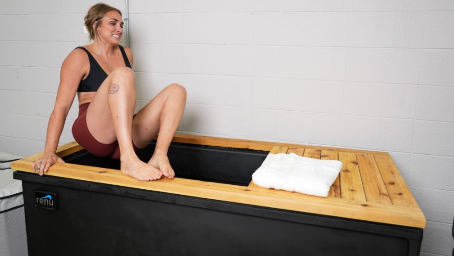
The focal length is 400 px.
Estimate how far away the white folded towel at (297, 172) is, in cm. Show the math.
Opposite edges: (258, 168), (335, 179)
Actual size ~ 32.2 cm
Size in the image = sqrt((335 - 258)**2 + (179 - 168)**2) = 78 px
Depth = focal length * actual size / size in the image = 400 * 32.2 / 78 = 165.1 cm
